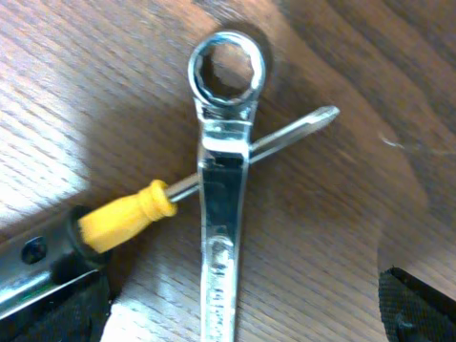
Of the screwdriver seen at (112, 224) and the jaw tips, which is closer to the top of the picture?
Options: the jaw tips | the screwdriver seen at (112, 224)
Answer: the screwdriver seen at (112, 224)
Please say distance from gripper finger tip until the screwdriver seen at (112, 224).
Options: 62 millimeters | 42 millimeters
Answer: 42 millimeters
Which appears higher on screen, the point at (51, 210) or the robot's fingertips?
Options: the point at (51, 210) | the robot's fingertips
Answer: the point at (51, 210)
